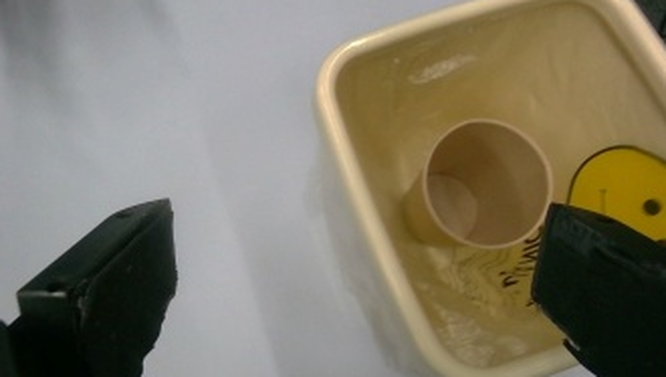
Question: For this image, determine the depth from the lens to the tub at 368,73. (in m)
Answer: Looks like 0.213 meters.

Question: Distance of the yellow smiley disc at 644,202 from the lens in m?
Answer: I'd estimate 0.227 meters.

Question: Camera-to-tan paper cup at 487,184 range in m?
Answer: It's roughly 0.308 meters from the lens.

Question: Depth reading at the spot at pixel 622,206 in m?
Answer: Around 0.236 meters.

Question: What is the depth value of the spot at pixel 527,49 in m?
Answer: It's about 0.252 meters away.

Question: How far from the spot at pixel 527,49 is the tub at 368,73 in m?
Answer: I'd say 0.102 meters.

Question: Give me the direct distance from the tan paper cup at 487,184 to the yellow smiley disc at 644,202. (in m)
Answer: Approximately 0.095 meters.

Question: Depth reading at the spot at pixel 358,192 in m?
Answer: About 0.178 meters from the camera.

